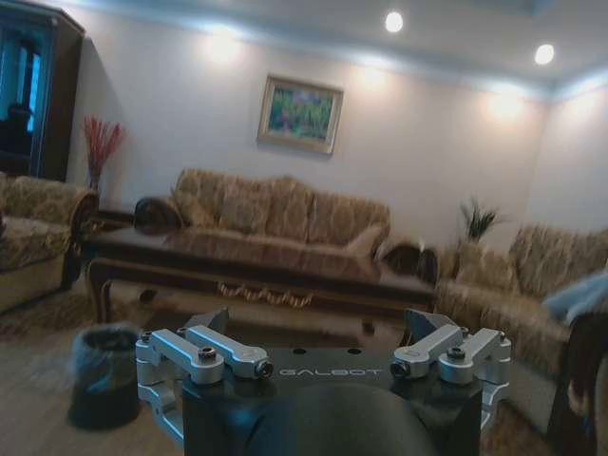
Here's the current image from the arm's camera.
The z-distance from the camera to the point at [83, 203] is 7.8 ft.
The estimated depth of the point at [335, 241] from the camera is 11.7 ft.
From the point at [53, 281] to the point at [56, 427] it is 4.3 ft.
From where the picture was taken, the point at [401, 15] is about 10.6 ft away.
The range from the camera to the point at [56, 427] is 3.9 ft.
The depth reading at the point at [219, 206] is 11.4 ft.
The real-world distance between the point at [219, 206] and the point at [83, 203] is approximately 4.2 ft.
